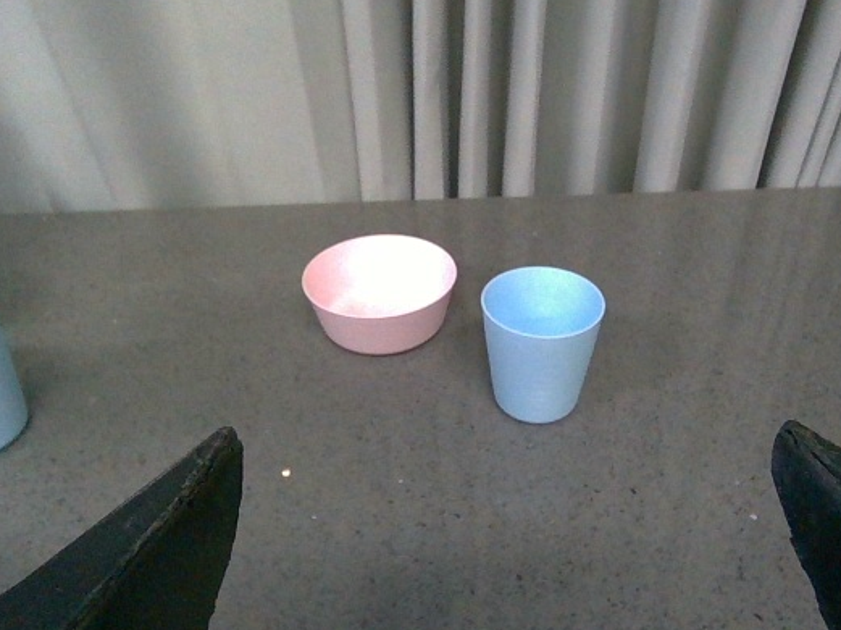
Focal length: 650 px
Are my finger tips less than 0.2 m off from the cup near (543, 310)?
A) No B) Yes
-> A) No
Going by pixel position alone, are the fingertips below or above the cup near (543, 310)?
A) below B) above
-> A) below
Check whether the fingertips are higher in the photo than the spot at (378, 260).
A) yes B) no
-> B) no
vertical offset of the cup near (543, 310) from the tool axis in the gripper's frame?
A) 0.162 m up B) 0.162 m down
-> B) 0.162 m down
